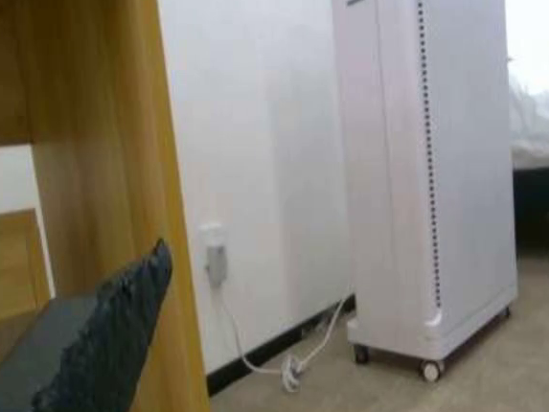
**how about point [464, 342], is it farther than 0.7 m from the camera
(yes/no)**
yes

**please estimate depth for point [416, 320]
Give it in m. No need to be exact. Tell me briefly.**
Point [416, 320] sits 1.2 m from the camera.

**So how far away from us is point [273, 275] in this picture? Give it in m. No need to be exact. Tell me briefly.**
Seen from the camera, point [273, 275] lies at a depth of 1.6 m.

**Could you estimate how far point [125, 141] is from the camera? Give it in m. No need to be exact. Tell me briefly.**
The depth of point [125, 141] is 0.6 m.

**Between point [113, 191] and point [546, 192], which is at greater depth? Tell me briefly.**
Comparing how far point [113, 191] and point [546, 192] are from the camera, the farther is point [546, 192].

